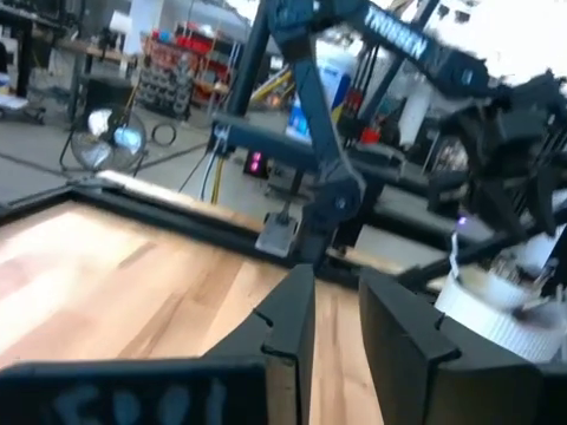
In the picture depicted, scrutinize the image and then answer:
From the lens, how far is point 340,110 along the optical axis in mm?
855

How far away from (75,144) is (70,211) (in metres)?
2.841

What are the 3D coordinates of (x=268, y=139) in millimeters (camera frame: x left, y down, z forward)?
(32, -163, 866)

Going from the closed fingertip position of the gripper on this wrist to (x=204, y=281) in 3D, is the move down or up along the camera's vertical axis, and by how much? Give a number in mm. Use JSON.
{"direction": "down", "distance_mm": 64}

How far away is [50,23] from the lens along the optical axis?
357.3 centimetres

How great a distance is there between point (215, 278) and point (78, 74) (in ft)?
12.979

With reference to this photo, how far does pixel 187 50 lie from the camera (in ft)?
14.855

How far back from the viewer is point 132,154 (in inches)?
116.91

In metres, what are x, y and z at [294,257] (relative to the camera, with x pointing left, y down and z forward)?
(-0.017, 0.068, 0.569)

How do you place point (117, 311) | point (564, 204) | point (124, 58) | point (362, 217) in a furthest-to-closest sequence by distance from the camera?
point (124, 58)
point (362, 217)
point (564, 204)
point (117, 311)

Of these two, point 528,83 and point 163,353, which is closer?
point 163,353

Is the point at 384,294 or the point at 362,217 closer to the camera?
the point at 384,294

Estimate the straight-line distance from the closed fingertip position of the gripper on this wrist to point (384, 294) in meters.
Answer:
0.025

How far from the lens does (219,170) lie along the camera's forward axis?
3.488 ft

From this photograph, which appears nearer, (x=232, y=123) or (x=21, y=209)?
(x=21, y=209)

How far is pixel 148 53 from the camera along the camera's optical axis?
4.416 meters

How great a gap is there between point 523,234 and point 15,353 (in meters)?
0.481

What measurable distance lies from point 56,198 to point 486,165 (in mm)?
558

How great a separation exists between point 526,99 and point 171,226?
0.507 meters

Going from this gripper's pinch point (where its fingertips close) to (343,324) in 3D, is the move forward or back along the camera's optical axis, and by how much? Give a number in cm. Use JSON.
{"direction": "forward", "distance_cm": 36.3}

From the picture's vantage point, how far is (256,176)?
377.3cm

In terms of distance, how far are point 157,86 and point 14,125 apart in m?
1.564

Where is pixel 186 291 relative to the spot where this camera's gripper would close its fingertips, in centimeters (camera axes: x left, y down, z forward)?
(12.7, 7.0, 33.3)

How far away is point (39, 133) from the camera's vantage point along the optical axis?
136.86 inches

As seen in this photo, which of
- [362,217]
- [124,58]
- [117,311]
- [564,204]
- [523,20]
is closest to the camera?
[117,311]

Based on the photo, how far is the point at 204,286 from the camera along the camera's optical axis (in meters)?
0.461

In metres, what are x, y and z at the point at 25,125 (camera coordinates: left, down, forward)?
(2.316, -0.780, 3.563)
